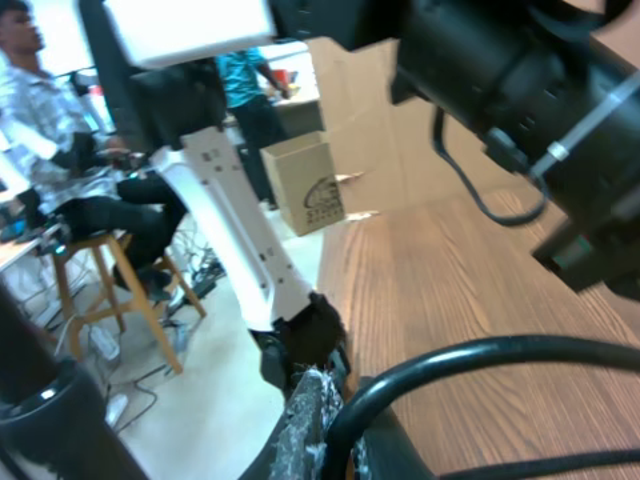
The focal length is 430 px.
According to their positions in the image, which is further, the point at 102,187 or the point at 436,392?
the point at 102,187

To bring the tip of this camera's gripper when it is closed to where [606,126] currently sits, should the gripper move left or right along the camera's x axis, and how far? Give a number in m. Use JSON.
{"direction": "right", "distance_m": 0.090}

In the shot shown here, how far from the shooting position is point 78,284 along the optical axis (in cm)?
226.5

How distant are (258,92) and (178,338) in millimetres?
1909

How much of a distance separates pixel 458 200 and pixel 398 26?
82.1 cm

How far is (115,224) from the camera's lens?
5.903 ft

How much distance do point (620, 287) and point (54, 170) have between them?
1837mm

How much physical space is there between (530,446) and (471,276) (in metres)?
0.316

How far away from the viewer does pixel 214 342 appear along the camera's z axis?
2.196 metres

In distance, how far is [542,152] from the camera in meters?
0.158

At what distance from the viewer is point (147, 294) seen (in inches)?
81.20

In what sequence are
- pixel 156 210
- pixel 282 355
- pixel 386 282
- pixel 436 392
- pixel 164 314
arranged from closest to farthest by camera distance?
pixel 282 355 < pixel 436 392 < pixel 386 282 < pixel 156 210 < pixel 164 314

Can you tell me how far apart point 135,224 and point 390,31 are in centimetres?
184.9

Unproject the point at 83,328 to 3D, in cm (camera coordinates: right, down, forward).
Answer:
(-113.5, 42.8, 216.3)

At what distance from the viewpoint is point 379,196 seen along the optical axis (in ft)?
3.256

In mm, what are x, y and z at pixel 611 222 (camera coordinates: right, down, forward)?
(102, -6, 143)

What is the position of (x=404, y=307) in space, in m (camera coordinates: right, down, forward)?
(0.133, 0.105, 0.669)

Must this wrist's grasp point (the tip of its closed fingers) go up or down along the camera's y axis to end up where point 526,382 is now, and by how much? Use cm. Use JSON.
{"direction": "down", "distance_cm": 13.1}

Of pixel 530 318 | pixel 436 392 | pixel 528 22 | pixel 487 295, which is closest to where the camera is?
pixel 528 22

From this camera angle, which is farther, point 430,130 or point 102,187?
point 102,187

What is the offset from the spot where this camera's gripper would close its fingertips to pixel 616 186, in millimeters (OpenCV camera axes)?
(93, -53, 43)

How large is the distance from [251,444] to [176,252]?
1576mm

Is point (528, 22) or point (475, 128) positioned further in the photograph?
point (475, 128)

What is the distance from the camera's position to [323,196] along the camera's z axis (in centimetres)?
317.2

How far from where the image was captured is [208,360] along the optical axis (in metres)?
2.074

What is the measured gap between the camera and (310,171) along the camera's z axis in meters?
3.091

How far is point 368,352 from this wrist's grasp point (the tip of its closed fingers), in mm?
525
